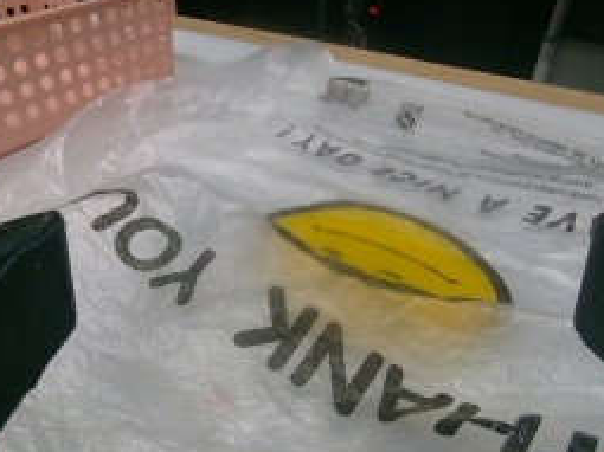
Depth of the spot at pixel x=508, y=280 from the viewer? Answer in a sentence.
The spot at pixel x=508, y=280 sits about 0.23 m away.
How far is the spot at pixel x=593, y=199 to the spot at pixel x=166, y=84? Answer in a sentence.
I'd say 0.28 m.
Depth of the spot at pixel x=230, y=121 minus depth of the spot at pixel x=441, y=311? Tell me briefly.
0.15 m.
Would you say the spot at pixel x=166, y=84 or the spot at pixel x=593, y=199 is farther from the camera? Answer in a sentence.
I'd go with the spot at pixel x=166, y=84.
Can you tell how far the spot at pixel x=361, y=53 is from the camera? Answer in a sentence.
Its depth is about 0.53 m.
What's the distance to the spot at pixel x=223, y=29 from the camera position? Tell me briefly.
0.59 m from the camera.
